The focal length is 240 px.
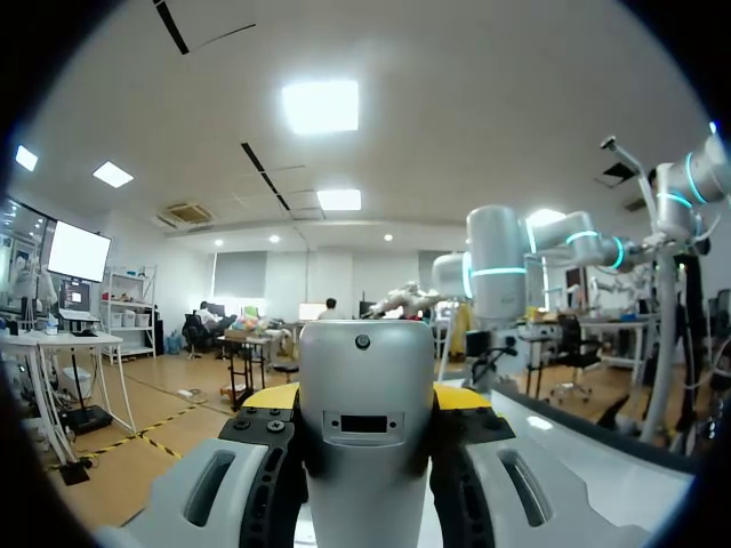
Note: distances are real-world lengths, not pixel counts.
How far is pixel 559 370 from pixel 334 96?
437.2cm

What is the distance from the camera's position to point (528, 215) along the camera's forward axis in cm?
362.9

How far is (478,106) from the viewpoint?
4.968ft

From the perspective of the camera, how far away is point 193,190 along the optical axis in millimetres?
2508

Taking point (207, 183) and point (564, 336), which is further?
point (207, 183)

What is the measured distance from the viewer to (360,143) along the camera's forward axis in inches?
84.92

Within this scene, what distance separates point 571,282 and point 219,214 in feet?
24.843

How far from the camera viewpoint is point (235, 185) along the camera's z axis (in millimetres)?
2671

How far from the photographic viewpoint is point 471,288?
44.0cm

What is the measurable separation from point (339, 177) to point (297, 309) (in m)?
2.982

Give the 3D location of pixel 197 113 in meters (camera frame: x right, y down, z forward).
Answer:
(-1.519, -1.474, 1.288)

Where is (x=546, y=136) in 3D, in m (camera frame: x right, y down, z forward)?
(1.779, -1.488, 1.630)

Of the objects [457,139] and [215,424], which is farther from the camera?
[457,139]

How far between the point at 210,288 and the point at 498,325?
5.937 meters

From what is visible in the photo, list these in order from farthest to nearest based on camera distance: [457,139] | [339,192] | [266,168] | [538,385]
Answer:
[339,192] → [266,168] → [457,139] → [538,385]

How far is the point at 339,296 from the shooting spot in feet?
16.242

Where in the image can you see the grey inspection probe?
(367, 456)

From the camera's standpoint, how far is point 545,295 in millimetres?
4246
